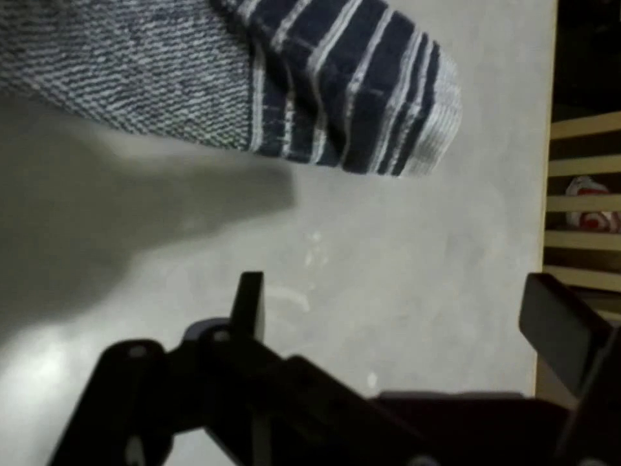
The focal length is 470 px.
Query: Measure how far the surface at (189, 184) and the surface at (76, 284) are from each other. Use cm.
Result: 7.1 centimeters
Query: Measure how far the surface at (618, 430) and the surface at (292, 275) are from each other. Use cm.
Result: 21.4 centimeters
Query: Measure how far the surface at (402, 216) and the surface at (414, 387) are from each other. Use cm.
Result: 12.8 centimeters
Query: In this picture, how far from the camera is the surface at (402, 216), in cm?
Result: 33.6 centimeters
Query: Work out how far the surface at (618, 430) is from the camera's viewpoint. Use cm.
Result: 7.7 centimeters
